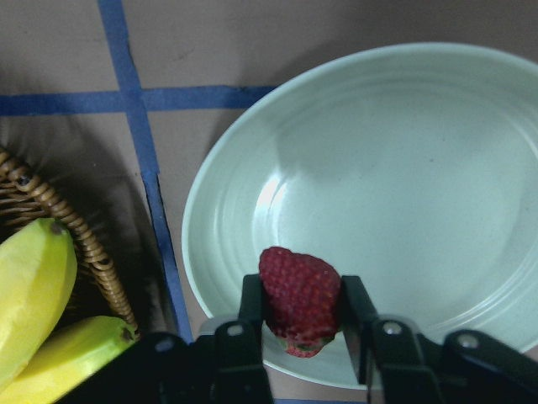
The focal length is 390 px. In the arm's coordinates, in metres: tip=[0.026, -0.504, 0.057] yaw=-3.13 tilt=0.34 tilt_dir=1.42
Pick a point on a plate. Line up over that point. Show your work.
Plate: at (385, 164)
Spot straight below the gripper: (304, 296)
Offset right in the picture: about 0.035 m
Offset up in the picture: about 0.038 m
Picture right, in the arm's axes = (cos(yaw), sin(yaw)) = (cos(-3.13), sin(-3.13)) = (-1.000, -0.012)
Picture up, in the arm's axes = (-sin(yaw), cos(yaw)) = (0.012, -1.000)
Move = offset right * picture right + offset up * picture up = 0.035 * (-1.000, -0.012) + 0.038 * (0.012, -1.000) = (-0.035, -0.038) m
New position = tip + move = (0.026, -0.504) + (-0.035, -0.038) = (-0.009, -0.542) m
Distance to move = sqrt((-0.035)^2 + (-0.038)^2) = 0.052 m
Lined up before moving (within 0.02 m)? 0.052 >= 0.02, so no
